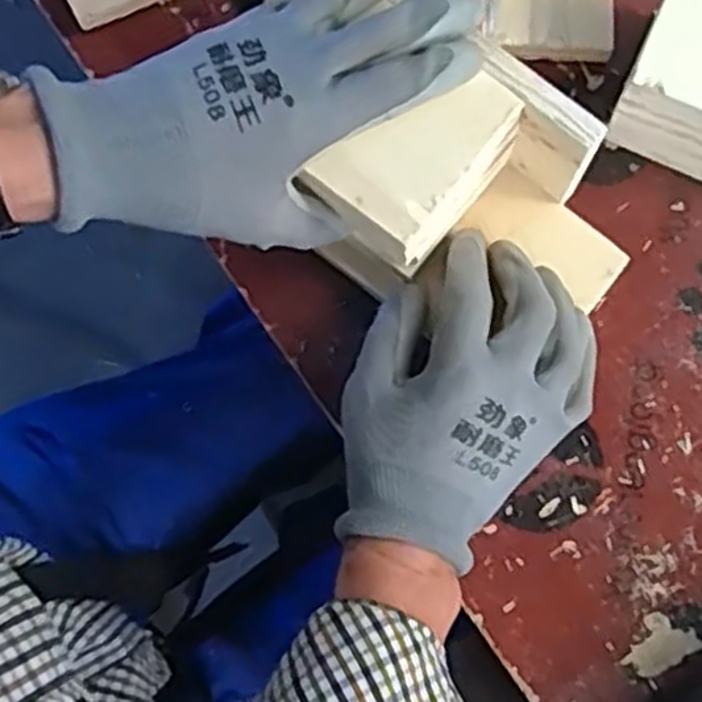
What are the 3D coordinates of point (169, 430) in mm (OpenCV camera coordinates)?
(-119, 52, 634)

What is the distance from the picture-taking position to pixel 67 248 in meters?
1.257

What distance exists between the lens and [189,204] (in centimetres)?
39.8

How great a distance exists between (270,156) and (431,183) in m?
0.072

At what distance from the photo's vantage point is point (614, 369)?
482mm

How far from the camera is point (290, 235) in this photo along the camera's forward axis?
0.431 metres

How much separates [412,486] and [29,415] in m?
0.326

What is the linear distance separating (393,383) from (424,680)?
131mm

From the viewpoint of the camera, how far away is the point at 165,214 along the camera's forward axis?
39.7cm

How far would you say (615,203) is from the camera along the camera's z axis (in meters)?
0.495

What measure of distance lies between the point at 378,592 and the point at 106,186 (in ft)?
0.687

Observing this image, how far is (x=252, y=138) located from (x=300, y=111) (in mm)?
24

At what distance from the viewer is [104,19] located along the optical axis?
521 mm

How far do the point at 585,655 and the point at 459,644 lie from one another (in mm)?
575

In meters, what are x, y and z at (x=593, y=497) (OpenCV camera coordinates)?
(0.130, 0.078, 0.472)

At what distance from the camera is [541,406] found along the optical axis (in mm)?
438

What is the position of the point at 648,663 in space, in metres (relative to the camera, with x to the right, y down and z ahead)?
(0.154, 0.160, 0.454)

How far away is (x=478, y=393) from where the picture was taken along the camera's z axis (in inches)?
16.33
